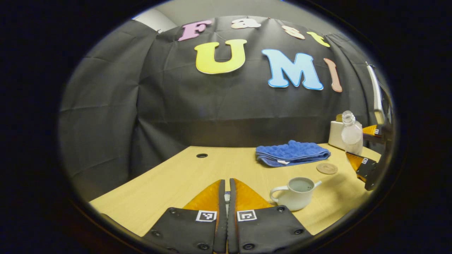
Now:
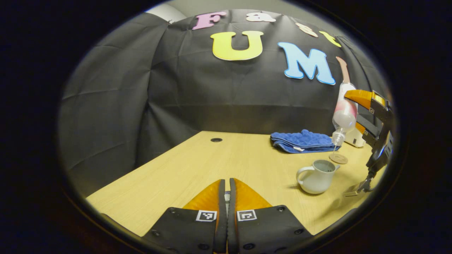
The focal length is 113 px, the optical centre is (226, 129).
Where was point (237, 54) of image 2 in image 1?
[219, 67]
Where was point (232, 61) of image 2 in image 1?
[214, 75]
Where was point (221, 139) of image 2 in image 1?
[206, 155]
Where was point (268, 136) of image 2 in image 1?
[254, 149]
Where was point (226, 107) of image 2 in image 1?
[211, 122]
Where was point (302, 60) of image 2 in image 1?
[287, 66]
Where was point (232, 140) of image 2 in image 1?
[217, 156]
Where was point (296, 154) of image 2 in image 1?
[280, 168]
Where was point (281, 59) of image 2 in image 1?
[265, 67]
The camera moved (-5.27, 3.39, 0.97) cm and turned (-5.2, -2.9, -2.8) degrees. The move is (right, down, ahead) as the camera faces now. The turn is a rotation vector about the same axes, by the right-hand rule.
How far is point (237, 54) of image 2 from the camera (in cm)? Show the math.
Same point in image 1: (219, 67)
Lens distortion: too large to triangulate
Estimated depth ≈ 52.9 cm
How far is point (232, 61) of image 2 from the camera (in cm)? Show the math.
Same point in image 1: (214, 75)
Lens distortion: too large to triangulate
Estimated depth ≈ 55.4 cm
